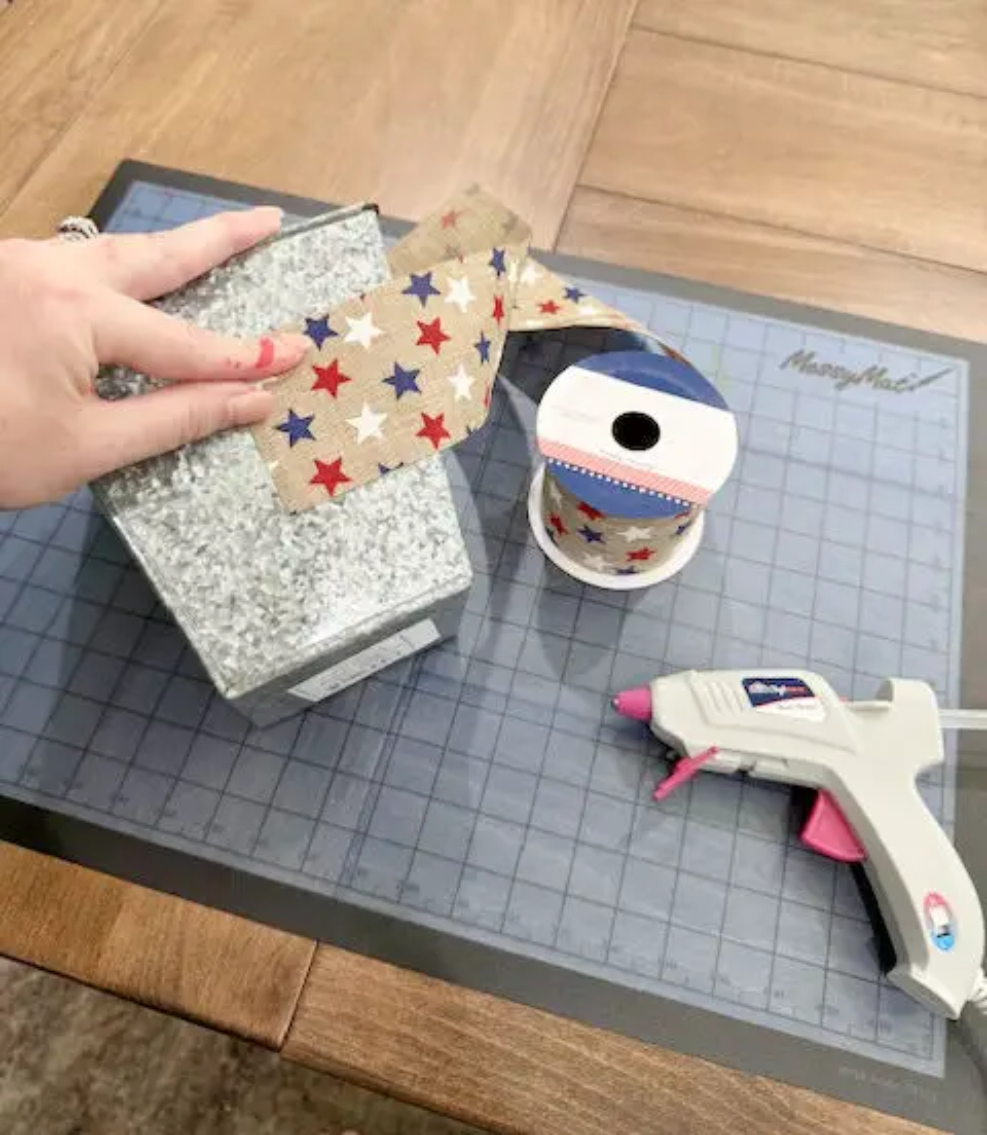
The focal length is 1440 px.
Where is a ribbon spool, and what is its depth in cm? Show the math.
Position in the image: (628, 467)
Edges: (595, 584), (661, 354)
Size in pixels = sqrt((661 - 595)**2 + (584 - 354)**2) = 239 px
Actual size ~ 8.9 cm
Depth = focal length * actual size / size in pixels = 1440 * 8.9 / 239 = 53.6 cm
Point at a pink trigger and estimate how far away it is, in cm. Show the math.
Position in the image: (831, 831)
Edges: (813, 804), (854, 862)
Size in pixels = sqrt((854 - 813)**2 + (862 - 804)**2) = 71 px
Actual size ~ 2.6 cm
Depth = focal length * actual size / size in pixels = 1440 * 2.6 / 71 = 52.7 cm
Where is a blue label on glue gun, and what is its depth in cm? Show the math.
Position in the image: (784, 698)
Edges: (743, 683), (825, 710)
Size in pixels = sqrt((825 - 743)**2 + (710 - 683)**2) = 86 px
Actual size ~ 3.2 cm
Depth = focal length * actual size / size in pixels = 1440 * 3.2 / 86 = 53.6 cm
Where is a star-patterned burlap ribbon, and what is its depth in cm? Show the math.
Position in the image: (418, 354)
Edges: (274, 478), (529, 239)
Size in pixels = sqrt((529 - 274)**2 + (478 - 239)**2) = 349 px
Actual size ~ 12.4 cm
Depth = focal length * actual size / size in pixels = 1440 * 12.4 / 349 = 51.2 cm
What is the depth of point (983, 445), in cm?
62.5
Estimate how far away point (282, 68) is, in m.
0.68
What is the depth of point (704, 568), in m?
0.60
